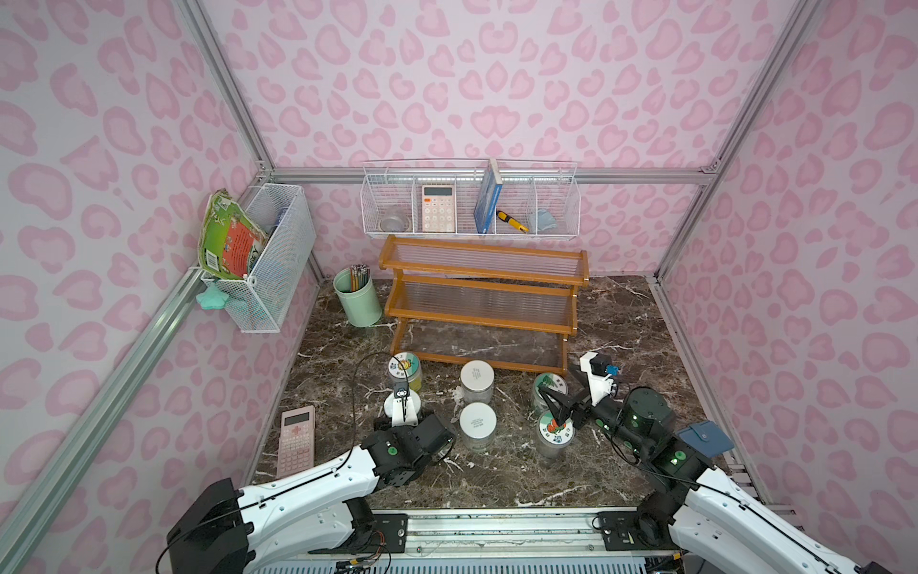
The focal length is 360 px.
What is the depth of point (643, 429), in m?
0.573
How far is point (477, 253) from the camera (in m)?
0.889
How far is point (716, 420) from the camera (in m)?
0.925
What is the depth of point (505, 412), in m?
0.923
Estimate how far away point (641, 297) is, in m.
1.174
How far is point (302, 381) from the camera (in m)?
0.986
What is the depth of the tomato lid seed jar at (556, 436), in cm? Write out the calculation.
Edges: (538, 433), (573, 438)
Actual size ≈ 7.8 cm
Apparent size = √((573 − 538)² + (438 − 433)²) = 35 px
Distance from the camera = focal length × actual size / apparent size = 360 × 7.8 / 35 = 80.2 cm
